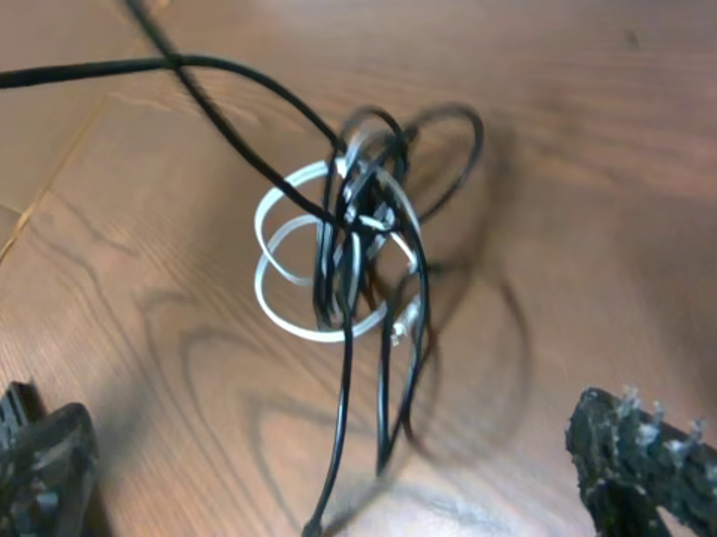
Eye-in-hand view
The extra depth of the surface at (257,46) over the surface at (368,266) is 0.23m.
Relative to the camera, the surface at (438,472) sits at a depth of 0.25m.
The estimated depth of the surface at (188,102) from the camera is 0.60m.
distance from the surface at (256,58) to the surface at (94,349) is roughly 0.37m
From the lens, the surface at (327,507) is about 0.28m away.
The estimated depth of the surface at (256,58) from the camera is 0.54m.
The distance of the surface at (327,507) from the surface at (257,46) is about 0.49m.
